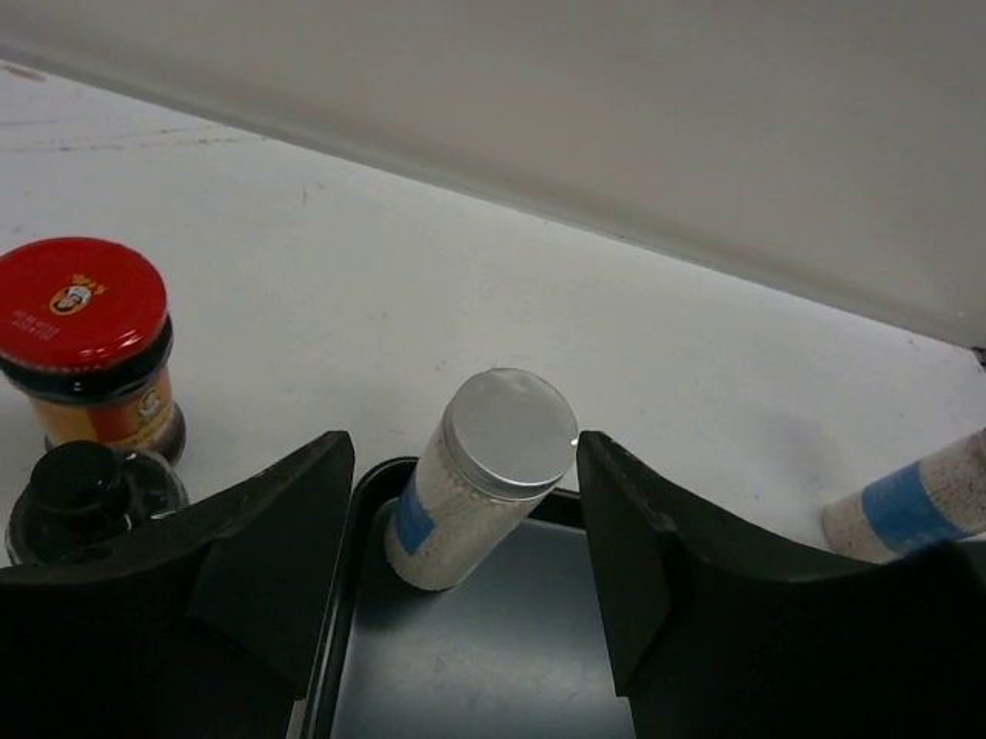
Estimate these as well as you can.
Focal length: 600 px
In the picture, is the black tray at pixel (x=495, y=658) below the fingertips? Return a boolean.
True.
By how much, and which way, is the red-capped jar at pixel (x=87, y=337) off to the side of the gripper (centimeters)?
Estimate: 15 centimeters to the left.
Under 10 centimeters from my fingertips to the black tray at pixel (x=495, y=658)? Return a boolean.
False
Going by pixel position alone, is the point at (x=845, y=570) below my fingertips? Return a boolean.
True.
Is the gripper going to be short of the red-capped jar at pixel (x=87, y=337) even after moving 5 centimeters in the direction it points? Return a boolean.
True
